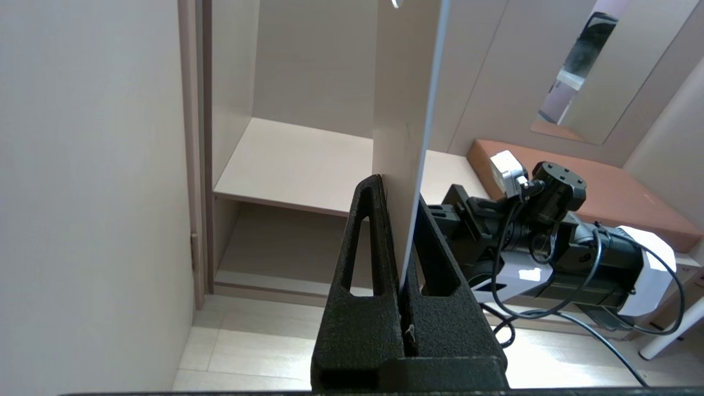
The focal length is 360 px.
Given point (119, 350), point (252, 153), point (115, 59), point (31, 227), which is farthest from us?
point (252, 153)

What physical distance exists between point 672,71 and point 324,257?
1314 mm

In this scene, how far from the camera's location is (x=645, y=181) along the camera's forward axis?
1.29 m

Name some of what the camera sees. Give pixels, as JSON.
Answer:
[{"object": "sign", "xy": [404, 110]}]

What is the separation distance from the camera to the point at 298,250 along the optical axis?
122.1 centimetres

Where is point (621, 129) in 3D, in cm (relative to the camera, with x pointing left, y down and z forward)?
(-98.0, -25.8, 129.2)

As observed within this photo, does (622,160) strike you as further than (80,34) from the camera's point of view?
Yes

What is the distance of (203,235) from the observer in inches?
35.63

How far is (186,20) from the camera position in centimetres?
61.0

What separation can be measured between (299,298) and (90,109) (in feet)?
2.71

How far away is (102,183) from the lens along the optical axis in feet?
1.44

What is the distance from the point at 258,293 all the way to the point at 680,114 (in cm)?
152.3

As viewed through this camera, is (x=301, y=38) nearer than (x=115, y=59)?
No

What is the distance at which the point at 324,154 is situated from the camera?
112.9cm

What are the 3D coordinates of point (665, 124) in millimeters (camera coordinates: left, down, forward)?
(-1111, -268, 1256)

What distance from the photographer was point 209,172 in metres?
0.83

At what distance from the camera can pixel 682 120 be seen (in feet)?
3.96

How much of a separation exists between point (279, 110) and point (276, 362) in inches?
30.91
